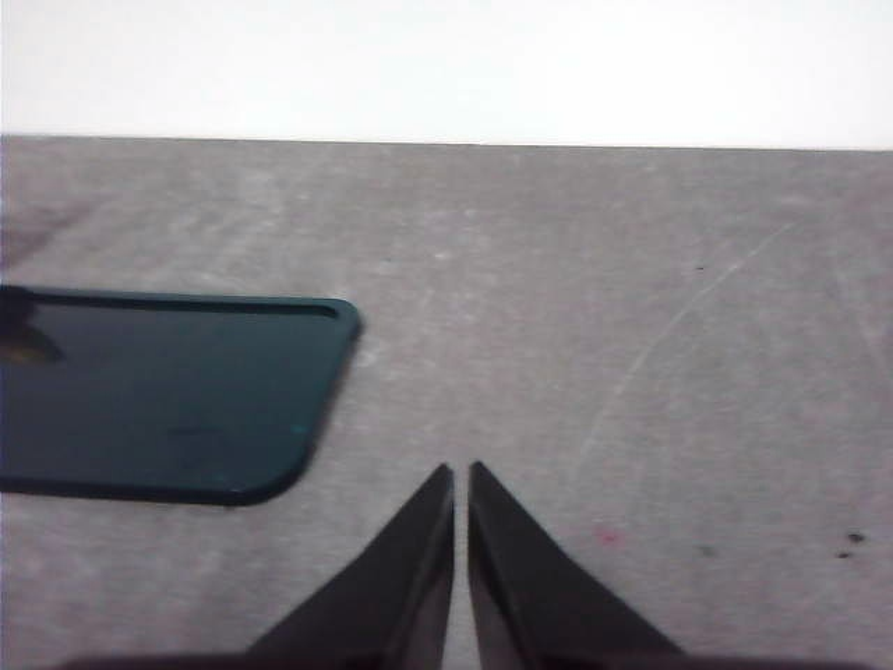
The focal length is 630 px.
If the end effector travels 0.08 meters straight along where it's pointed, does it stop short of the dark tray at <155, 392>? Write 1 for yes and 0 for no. 1
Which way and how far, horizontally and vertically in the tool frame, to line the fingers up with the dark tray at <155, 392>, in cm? left 15.9 centimeters; down 7.7 centimeters
